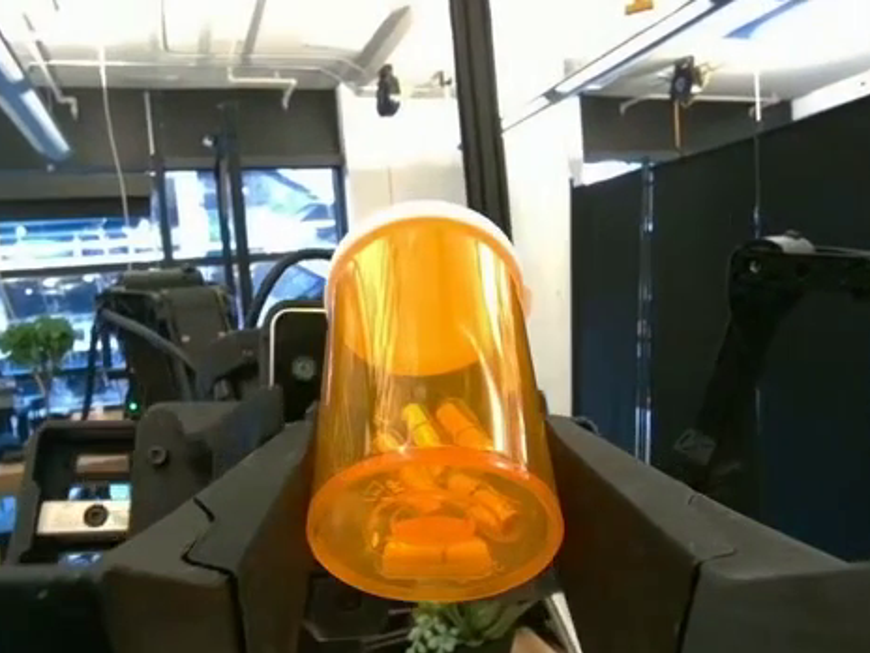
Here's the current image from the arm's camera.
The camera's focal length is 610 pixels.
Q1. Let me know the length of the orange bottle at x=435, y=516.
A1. 7.0 centimeters

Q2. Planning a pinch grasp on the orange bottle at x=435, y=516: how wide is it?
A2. 3.5 centimeters

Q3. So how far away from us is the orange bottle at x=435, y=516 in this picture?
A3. 8.9 centimeters

